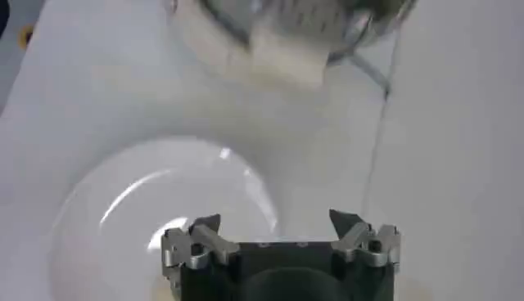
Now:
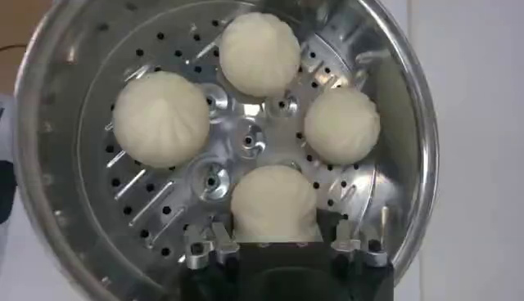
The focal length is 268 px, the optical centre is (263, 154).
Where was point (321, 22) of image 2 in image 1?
out of view
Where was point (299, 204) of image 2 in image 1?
out of view
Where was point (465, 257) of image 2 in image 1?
[410, 146]
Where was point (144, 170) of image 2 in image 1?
out of view
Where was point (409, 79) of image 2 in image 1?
out of view
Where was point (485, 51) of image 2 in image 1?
out of view
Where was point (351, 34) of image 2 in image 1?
out of view
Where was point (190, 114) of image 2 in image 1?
out of view
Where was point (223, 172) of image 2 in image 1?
out of view
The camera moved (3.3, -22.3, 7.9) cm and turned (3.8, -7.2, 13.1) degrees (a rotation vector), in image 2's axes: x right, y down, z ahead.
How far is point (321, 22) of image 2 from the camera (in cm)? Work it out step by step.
Same point in image 1: out of view, so can't triangulate
Estimated depth ~ 26.2 cm
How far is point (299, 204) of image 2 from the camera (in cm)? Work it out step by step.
Same point in image 1: out of view, so can't triangulate
Estimated depth ~ 19.5 cm
